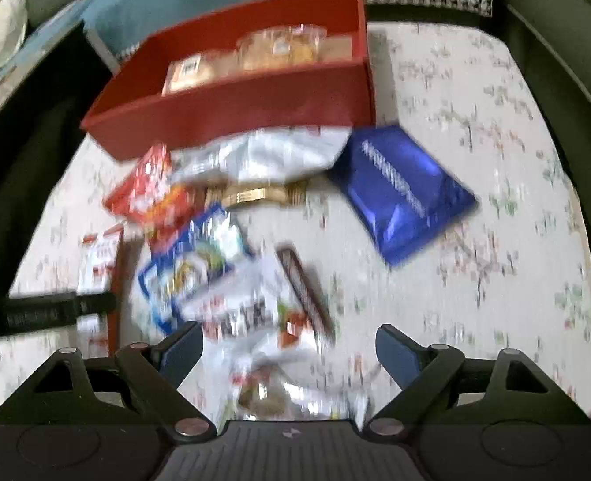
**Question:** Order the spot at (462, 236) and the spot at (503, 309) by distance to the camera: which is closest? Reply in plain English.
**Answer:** The spot at (503, 309) is nearer.

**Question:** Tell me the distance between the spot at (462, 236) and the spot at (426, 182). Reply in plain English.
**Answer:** The distance is about 4.3 centimetres.

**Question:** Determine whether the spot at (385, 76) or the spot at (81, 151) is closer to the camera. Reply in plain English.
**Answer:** The spot at (385, 76).

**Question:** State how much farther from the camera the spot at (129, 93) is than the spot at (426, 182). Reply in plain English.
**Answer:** Roughly 12.7 centimetres.

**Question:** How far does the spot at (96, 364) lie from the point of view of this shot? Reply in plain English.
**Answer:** Roughly 7.5 centimetres from the viewpoint.

